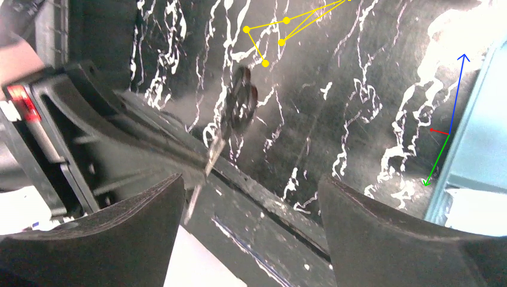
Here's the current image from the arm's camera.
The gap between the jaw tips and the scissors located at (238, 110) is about 179 mm.
